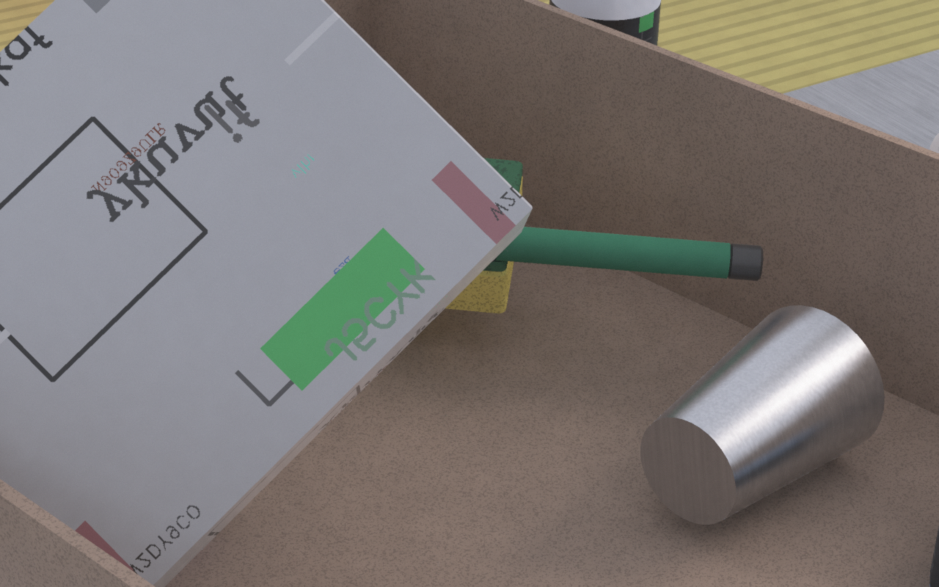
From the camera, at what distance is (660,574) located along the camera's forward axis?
0.769 meters

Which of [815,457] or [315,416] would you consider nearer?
[315,416]

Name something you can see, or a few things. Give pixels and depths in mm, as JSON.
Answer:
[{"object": "marker", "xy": [635, 254], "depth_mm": 841}]

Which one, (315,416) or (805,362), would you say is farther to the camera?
(805,362)

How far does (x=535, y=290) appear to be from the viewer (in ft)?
3.089

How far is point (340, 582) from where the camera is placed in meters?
0.760

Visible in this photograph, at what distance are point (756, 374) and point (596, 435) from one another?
91mm

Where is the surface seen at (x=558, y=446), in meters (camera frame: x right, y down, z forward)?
(0.037, 0.064, 0.837)

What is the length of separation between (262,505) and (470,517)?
8.3cm

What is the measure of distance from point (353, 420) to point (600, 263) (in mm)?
123

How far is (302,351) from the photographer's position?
27.35 inches

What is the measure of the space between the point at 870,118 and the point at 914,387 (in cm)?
28.4

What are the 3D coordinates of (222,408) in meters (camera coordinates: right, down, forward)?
(-0.085, 0.040, 0.691)

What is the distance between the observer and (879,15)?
341.4 centimetres

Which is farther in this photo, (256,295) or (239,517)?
(239,517)

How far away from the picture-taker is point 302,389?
69.3cm

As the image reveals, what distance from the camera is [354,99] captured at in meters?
0.705

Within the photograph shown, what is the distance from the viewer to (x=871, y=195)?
0.843m
